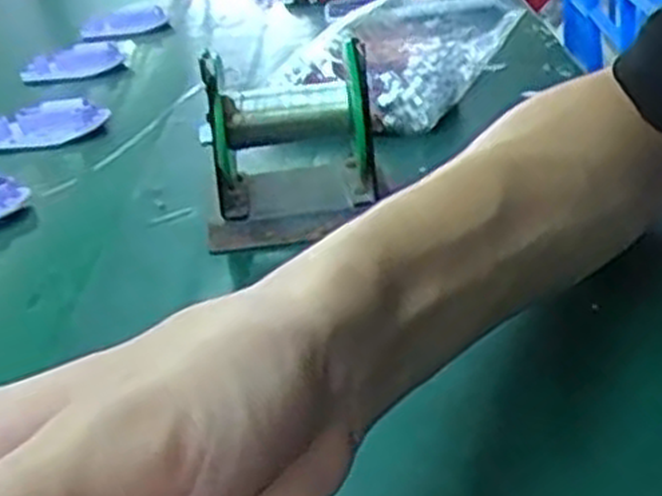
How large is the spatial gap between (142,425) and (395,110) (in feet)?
1.42

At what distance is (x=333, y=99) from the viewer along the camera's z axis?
469mm

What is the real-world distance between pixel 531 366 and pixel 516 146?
0.283 feet

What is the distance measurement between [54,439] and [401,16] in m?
0.68

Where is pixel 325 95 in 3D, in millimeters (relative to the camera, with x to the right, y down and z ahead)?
(-3, -77, 468)

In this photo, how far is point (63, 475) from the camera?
14.9 cm

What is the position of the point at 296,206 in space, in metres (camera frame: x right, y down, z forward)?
(-0.018, -0.021, 0.475)

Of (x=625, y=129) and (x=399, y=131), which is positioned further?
(x=399, y=131)

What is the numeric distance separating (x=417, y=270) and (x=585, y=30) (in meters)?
0.67

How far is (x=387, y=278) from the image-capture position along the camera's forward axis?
23.8 cm

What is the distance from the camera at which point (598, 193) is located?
0.34 metres

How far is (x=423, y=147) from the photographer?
1.880ft

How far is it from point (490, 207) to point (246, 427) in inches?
5.57

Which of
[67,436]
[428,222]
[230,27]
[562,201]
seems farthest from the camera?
[230,27]

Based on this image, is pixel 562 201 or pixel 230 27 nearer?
pixel 562 201

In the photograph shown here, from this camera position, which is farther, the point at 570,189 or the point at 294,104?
the point at 294,104

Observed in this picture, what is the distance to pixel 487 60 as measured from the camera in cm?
66.5

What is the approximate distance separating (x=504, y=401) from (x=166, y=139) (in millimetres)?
336

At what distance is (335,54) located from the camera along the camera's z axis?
605 mm

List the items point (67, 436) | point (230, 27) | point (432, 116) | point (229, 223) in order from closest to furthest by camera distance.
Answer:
point (67, 436)
point (229, 223)
point (432, 116)
point (230, 27)

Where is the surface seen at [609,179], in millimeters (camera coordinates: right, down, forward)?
(103, -25, 342)

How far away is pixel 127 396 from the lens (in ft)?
0.54

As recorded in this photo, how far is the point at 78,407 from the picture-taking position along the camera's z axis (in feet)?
0.55
